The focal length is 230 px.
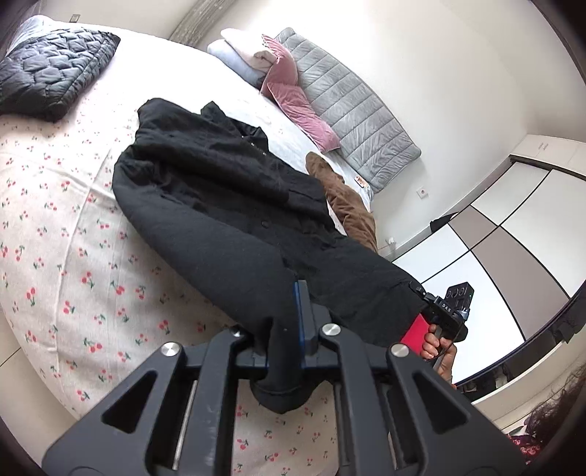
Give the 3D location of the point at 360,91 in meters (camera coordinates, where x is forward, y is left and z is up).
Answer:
(1.460, -0.597, 1.123)

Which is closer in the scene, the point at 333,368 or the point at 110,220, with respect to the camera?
the point at 333,368

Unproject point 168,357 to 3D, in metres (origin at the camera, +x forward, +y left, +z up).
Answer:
(0.063, 0.041, -0.044)

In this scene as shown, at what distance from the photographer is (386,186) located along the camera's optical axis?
70.13 inches

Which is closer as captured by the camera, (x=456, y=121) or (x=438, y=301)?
(x=438, y=301)

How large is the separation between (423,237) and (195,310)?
6.662 feet

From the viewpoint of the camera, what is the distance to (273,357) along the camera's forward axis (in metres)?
0.076

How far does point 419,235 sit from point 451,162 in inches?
28.31

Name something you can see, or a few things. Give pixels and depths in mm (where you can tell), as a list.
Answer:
- grey headboard [351,106]: 1535 mm
- cherry-print bed [65,256]
- dark quilted jacket [48,74]
- large black button-front jacket [226,204]: 396 mm

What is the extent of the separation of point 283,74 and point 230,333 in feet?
5.990

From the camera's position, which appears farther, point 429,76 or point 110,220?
point 429,76

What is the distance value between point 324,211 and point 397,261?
152.9cm

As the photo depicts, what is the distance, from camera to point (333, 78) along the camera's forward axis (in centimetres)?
148.1

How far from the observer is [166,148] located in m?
0.314

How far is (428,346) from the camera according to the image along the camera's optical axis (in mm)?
343

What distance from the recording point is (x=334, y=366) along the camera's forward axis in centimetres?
6.9

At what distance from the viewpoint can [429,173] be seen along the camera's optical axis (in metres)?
1.558

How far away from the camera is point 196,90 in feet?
2.132
